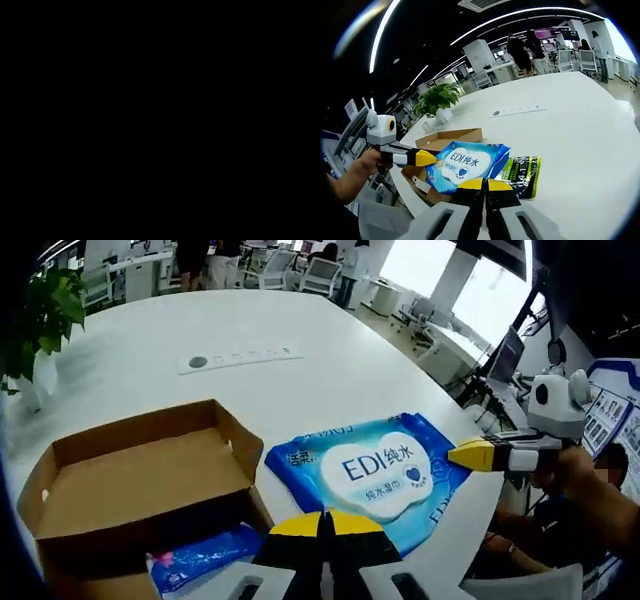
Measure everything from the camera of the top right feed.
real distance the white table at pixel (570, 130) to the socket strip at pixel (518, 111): 26 centimeters
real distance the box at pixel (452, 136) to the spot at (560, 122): 47 centimeters
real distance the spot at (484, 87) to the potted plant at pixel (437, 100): 291 centimeters
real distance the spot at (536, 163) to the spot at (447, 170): 22 centimeters
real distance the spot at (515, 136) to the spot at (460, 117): 48 centimeters
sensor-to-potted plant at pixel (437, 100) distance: 68 centimeters
